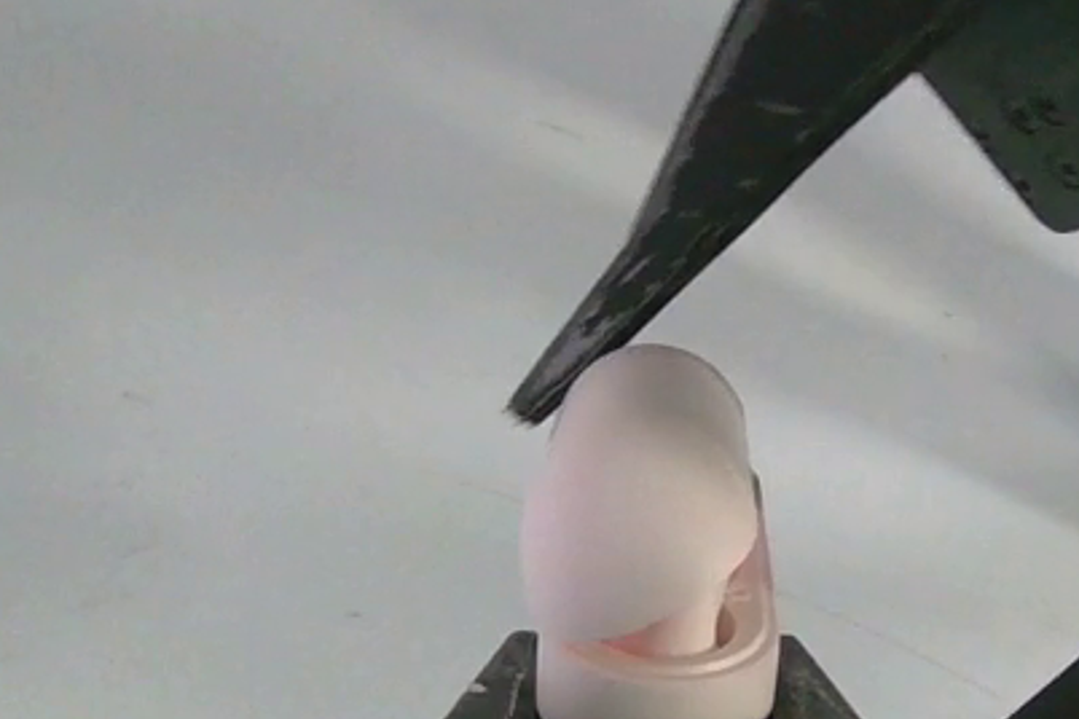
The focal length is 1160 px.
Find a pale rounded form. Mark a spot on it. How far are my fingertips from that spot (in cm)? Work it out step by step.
Where the fingertips would meet: at (663, 662), depth ≈ 14.9 cm
Pale rounded form: at (640, 532), depth ≈ 10.9 cm
Ahead = object depth - fingertip depth = 10.9 - 14.9 = -4.0 cm
Right of the fingertips ≈ -0.2 cm
Down from the fingertips ≈ -1.7 cm
Distance = sqrt(ahead^2 + right^2 + down^2) = sqrt((-4.0)^2 + (-0.2)^2 + (-1.7)^2) = 4.4 cm
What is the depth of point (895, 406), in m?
0.53
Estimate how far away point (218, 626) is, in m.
0.41
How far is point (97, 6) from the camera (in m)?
0.55
